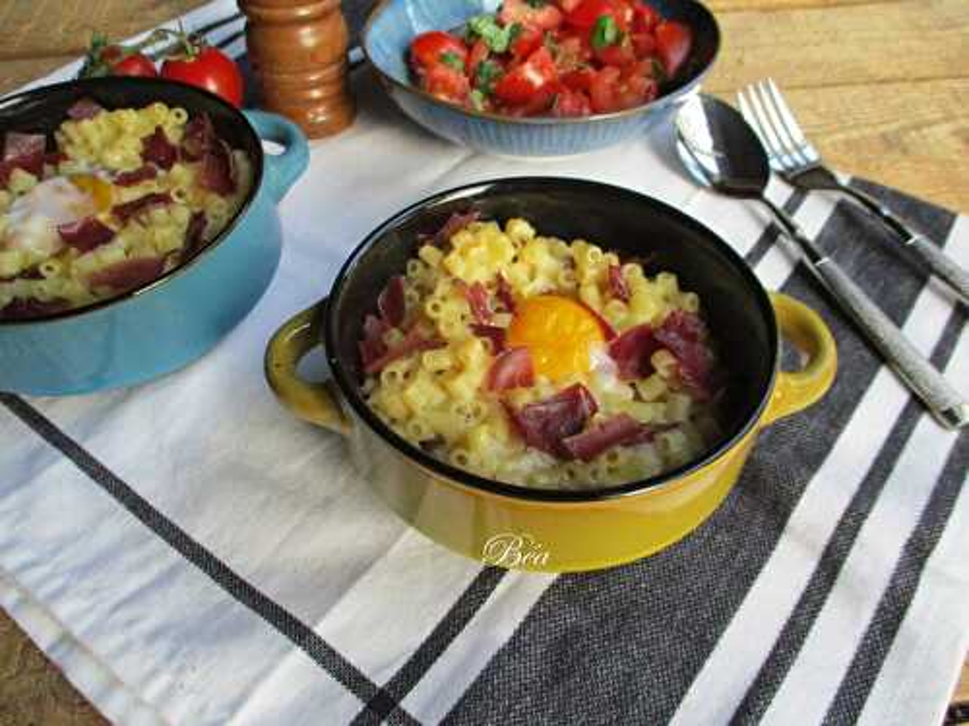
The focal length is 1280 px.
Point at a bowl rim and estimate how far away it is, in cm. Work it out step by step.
Pixel: (524, 490)
Edge pixels: (322, 335), (776, 366)
Span in pixels = √((776 − 322)² + (366 − 335)²) = 455 px
Real span ≈ 13.4 cm
Depth = focal length × real span ÷ span in pixels = 1280 × 13.4 ÷ 455 = 37.7 cm
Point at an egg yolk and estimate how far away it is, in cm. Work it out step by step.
Pixel: (555, 335)
Edge pixels: (516, 312), (590, 357)
Span in pixels = √((590 − 516)² + (357 − 312)²) = 87 px
Real span ≈ 2.9 cm
Depth = focal length × real span ÷ span in pixels = 1280 × 2.9 ÷ 87 = 42.7 cm
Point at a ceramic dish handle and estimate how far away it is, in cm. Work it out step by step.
Pixel: (289, 376)
Edge pixels: (287, 320), (316, 424)
Span in pixels = √((316 − 287)² + (424 − 320)²) = 108 px
Real span ≈ 3.4 cm
Depth = focal length × real span ÷ span in pixels = 1280 × 3.4 ÷ 108 = 40.3 cm
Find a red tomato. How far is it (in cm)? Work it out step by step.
Pixel: (208, 72)
Edge pixels: (165, 60), (243, 86)
Span in pixels = √((243 − 165)² + (86 − 60)²) = 82 px
Real span ≈ 3.7 cm
Depth = focal length × real span ÷ span in pixels = 1280 × 3.7 ÷ 82 = 57.8 cm
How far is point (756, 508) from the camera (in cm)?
43.7
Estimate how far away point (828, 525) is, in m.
0.433
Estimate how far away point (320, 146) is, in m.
0.584
